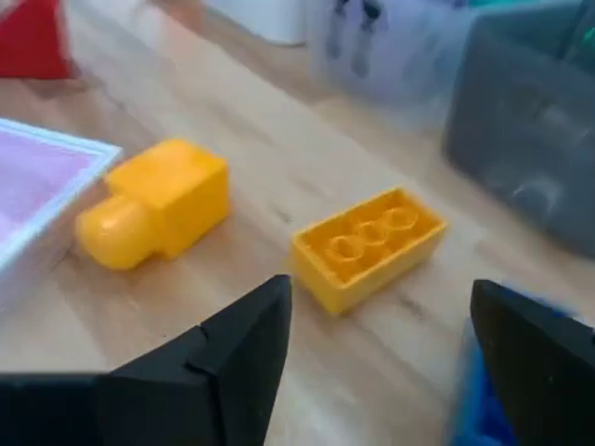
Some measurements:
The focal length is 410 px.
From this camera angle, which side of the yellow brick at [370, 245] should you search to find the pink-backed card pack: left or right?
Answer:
left
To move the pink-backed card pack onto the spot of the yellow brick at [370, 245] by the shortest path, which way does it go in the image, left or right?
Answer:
right
